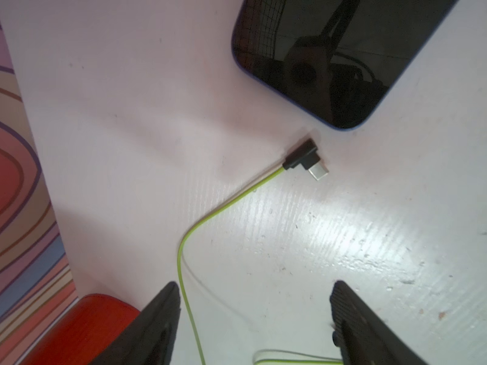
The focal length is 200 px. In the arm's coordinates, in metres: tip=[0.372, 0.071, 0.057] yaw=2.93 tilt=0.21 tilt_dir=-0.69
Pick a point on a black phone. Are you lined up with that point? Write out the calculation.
Black phone: pixel (329, 52)
Going straight down, the gripper lands at: (266, 234)
Offset right in the image ≈ 0.026 m
Offset up in the image ≈ 0.097 m
Image right, in the arm's axes = (cos(yaw), sin(yaw)) = (cos(2.93), sin(2.93)) = (-0.978, 0.210)
Image up, in the arm's axes = (-sin(yaw), cos(yaw)) = (-0.210, -0.978)
Move = offset right × image right + offset up × image up = 0.026 × (-0.978, 0.210) + 0.097 × (-0.210, -0.978) = (-0.046, -0.089) m
Goal = tip + move = (0.372, 0.071) + (-0.046, -0.089) = (0.326, -0.018) m
Distance to move = √((-0.046)² + (-0.089)²) = 0.100 m
Lined up (within 0.02 m)? 0.100 ≥ 0.02, so no
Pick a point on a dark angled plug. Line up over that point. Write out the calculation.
Dark angled plug: pixel (304, 155)
Going straight down, the gripper lands at: (266, 234)
Offset right in the image ≈ 0.020 m
Offset up in the image ≈ 0.053 m
Image right, in the arm's axes = (cos(yaw), sin(yaw)) = (cos(2.93), sin(2.93)) = (-0.978, 0.210)
Image up, in the arm's axes = (-sin(yaw), cos(yaw)) = (-0.210, -0.978)
Move = offset right × image right + offset up × image up = 0.020 × (-0.978, 0.210) + 0.053 × (-0.210, -0.978) = (-0.031, -0.048) m
Goal = tip + move = (0.372, 0.071) + (-0.031, -0.048) = (0.341, 0.023) m
Distance to move = √((-0.031)² + (-0.048)²) = 0.057 m
Already lined up (within 0.02 m)? 0.057 ≥ 0.02, so no
